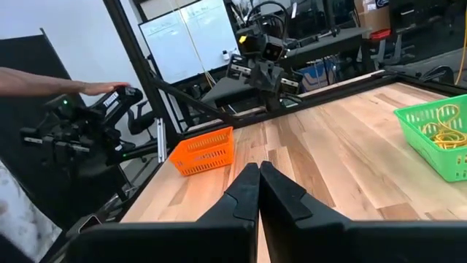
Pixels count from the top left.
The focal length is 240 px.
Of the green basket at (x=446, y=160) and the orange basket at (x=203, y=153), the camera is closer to the green basket.
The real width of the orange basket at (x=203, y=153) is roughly 0.15 m.
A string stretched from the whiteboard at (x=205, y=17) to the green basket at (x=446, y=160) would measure 2.96 m.
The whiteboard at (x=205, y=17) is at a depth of 2.81 m.
